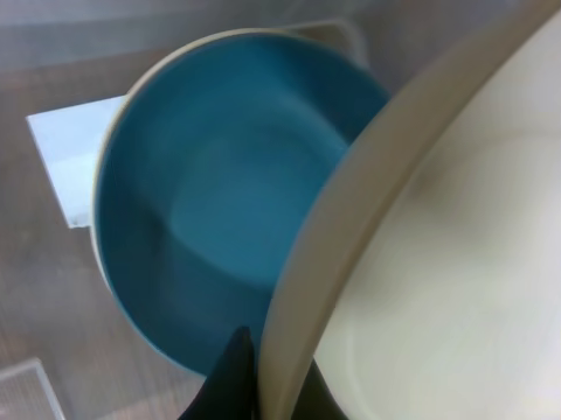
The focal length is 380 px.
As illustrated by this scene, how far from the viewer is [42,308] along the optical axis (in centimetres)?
22.6

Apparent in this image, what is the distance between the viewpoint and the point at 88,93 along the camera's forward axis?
8.79 inches

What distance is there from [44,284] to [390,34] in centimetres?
32.0

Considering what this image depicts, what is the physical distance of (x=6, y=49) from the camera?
202 mm

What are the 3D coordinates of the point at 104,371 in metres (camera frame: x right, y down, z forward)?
(-0.119, 0.109, 0.248)

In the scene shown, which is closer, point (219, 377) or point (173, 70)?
point (219, 377)

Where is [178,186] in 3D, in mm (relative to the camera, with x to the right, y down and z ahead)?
(-64, -15, 233)

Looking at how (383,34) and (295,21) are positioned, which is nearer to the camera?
(295,21)

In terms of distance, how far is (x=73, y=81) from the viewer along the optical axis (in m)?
0.219

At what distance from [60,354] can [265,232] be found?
0.155m

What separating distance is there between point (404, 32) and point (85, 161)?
0.900 feet

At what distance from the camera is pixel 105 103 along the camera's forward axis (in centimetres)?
22.8

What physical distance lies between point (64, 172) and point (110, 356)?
12.6 cm

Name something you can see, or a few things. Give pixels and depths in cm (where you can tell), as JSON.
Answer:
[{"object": "blue bowl", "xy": [226, 198], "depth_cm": 25.3}, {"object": "cream bowl", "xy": [471, 233]}]

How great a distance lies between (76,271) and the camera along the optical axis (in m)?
0.233

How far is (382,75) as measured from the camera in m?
0.321

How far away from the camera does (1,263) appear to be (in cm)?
21.3

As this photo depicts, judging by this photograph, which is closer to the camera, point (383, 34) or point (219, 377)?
point (219, 377)
